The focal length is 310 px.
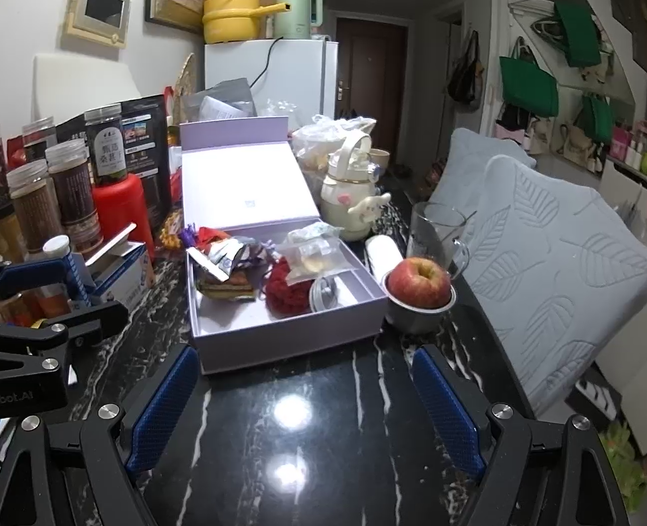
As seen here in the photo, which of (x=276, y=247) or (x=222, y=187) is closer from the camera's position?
(x=276, y=247)

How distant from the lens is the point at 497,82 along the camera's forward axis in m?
1.504

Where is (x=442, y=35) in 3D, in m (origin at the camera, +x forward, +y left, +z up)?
(2.449, -1.310, 2.405)

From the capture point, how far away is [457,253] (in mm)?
435

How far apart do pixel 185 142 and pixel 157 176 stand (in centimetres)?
9.8

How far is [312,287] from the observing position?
1.233 feet

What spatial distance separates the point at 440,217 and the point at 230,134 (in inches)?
16.89

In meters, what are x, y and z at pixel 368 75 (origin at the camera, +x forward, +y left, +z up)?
(3.367, -0.604, 2.358)

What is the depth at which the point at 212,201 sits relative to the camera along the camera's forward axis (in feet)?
1.588

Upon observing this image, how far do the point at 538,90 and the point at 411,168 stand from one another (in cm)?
227.8

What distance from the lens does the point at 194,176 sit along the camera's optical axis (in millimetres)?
509

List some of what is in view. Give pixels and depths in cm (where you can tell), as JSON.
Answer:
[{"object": "clear snack bag", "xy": [312, 257]}, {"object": "open lilac box", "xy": [292, 339], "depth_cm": 32.5}, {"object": "wrappers", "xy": [227, 259], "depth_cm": 35.6}]

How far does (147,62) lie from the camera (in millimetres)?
672

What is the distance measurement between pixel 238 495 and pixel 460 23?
3.491m

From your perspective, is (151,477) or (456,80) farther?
(456,80)

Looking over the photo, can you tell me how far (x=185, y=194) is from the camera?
1.575ft

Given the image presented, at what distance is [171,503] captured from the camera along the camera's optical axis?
0.583ft

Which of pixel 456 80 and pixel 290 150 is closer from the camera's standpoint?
pixel 290 150
